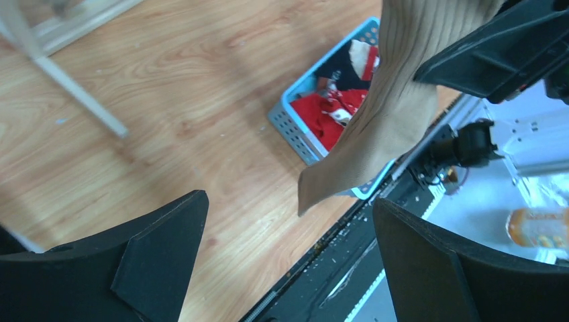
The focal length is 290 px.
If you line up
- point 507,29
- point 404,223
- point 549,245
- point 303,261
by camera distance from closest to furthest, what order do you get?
point 404,223 → point 507,29 → point 303,261 → point 549,245

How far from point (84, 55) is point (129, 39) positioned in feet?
0.205

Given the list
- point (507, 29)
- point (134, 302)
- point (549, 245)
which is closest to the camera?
point (134, 302)

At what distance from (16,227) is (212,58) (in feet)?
1.100

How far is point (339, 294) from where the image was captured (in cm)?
49.9

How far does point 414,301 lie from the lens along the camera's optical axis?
0.322 feet

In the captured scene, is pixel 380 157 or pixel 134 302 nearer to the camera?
pixel 134 302

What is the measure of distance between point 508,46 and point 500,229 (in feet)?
2.525

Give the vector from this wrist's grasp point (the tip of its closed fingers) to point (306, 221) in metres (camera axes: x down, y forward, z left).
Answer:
(0.079, 0.347, -0.029)

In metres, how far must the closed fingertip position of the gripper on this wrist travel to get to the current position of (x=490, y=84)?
0.166

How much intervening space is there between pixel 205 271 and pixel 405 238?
0.363 m

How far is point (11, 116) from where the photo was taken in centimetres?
33.5

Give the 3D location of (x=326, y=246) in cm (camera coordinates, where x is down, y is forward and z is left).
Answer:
(14.6, 51.1, -6.5)

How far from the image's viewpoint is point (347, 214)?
1.790 ft

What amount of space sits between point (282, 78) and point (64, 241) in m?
0.399

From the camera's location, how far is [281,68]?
52.5 centimetres

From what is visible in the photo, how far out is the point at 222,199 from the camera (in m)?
0.435

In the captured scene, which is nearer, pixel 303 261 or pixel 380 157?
pixel 380 157

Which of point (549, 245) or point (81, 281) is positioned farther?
point (549, 245)

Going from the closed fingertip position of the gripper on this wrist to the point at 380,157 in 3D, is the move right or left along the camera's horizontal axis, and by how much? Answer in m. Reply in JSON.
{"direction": "right", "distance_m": 0.062}

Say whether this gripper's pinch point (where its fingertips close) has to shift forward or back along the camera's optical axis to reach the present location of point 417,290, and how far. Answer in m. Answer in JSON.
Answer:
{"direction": "back", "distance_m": 0.053}

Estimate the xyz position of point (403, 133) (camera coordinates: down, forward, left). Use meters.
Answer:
(-0.020, 0.191, -0.075)

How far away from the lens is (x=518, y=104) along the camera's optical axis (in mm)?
778

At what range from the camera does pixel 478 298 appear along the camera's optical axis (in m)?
0.065

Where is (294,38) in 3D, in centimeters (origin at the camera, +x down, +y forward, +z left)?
(-24.0, 55.2, -1.0)

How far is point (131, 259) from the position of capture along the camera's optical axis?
81 millimetres

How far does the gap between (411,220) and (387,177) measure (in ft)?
1.731
